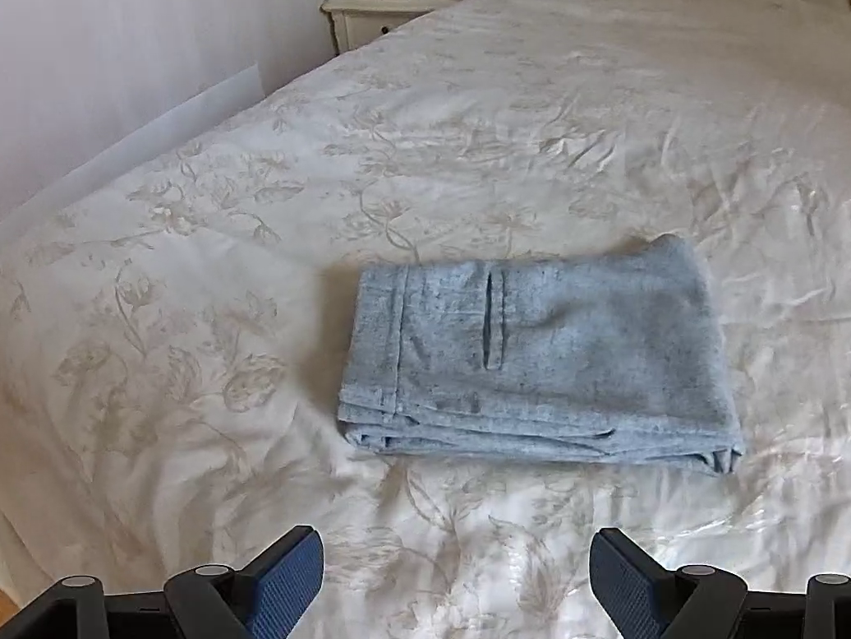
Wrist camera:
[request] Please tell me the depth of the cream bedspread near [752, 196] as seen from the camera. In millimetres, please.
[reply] About 626 mm.
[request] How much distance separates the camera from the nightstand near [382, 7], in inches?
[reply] About 58.3 in.
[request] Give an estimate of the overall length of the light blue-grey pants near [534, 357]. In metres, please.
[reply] About 0.306 m.
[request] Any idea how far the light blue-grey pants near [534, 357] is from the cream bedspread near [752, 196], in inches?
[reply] About 14.9 in.
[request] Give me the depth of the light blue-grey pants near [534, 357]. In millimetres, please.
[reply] About 472 mm.
